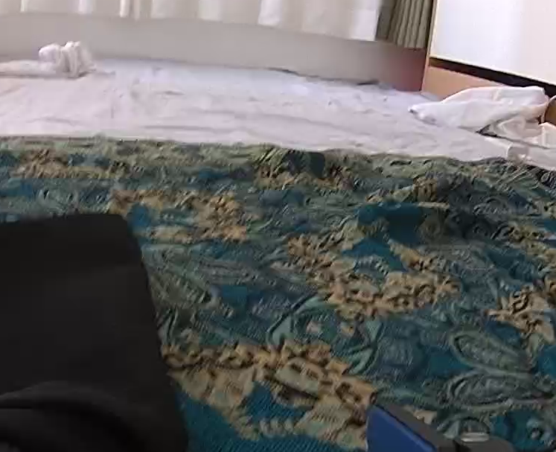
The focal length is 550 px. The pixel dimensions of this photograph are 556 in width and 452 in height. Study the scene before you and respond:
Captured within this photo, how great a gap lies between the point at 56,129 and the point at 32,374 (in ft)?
1.825

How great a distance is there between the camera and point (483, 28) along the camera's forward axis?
1392mm

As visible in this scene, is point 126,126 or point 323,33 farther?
point 323,33

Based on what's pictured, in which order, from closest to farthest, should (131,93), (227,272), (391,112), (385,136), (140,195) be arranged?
(227,272) → (140,195) → (385,136) → (131,93) → (391,112)

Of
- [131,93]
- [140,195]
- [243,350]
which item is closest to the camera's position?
[243,350]

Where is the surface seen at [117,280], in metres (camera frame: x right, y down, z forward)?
(-0.068, 0.023, 0.231)

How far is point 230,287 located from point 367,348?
8.7cm

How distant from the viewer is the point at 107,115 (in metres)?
0.773

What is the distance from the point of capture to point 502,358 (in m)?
0.268

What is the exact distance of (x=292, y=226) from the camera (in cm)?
41.8

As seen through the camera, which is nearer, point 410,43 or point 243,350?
point 243,350

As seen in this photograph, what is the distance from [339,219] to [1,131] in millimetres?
452

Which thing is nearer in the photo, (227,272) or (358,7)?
(227,272)

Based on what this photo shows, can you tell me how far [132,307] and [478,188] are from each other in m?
0.465

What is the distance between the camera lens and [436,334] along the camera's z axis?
0.948 feet

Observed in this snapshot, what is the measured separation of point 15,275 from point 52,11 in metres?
1.588

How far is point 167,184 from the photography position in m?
0.485

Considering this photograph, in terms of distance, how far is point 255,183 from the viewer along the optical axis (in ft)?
1.708

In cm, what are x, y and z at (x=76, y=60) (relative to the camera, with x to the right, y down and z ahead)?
(-47.1, -40.2, 122.7)

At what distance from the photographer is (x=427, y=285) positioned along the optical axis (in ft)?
1.138

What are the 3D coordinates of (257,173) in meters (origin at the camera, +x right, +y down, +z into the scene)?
(-0.020, -0.051, 0.548)

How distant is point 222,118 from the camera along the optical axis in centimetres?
83.2

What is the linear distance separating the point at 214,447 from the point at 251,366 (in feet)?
0.182
